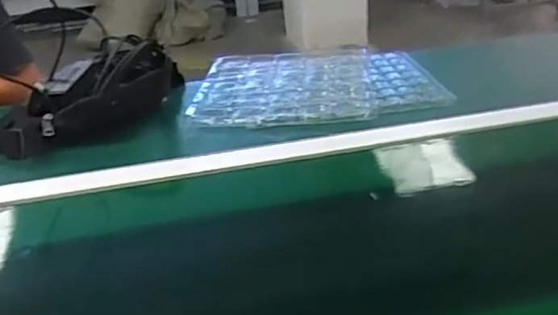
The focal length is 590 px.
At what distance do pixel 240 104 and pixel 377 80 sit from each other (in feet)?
0.764

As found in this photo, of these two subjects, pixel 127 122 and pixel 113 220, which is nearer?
pixel 127 122

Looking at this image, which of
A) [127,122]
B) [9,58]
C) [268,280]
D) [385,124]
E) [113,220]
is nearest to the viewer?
[385,124]

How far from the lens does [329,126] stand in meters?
0.805

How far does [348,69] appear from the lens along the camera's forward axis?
0.985 meters

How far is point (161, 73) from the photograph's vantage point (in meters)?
0.878

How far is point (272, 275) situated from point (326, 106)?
550mm

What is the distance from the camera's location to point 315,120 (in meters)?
0.816

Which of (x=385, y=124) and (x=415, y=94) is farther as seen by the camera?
(x=415, y=94)

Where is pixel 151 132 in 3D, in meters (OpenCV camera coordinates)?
(-0.195, -0.038, 0.903)

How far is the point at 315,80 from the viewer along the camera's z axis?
949mm

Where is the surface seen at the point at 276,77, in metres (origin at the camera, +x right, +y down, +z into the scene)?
(-0.003, -0.130, 0.968)

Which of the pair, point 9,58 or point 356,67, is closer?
point 356,67

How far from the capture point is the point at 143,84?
0.862 meters

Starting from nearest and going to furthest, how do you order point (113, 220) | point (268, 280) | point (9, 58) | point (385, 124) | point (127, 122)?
point (385, 124) → point (127, 122) → point (113, 220) → point (9, 58) → point (268, 280)

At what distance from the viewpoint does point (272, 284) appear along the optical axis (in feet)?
4.232

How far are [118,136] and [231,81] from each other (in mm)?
207

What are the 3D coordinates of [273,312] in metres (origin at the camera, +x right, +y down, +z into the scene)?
(-0.012, 0.352, 1.347)

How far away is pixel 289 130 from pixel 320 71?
0.674 ft

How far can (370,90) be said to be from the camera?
90.9 cm

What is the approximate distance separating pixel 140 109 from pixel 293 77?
25.4 centimetres

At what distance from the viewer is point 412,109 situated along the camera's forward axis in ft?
2.748

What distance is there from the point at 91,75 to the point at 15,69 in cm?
38.3
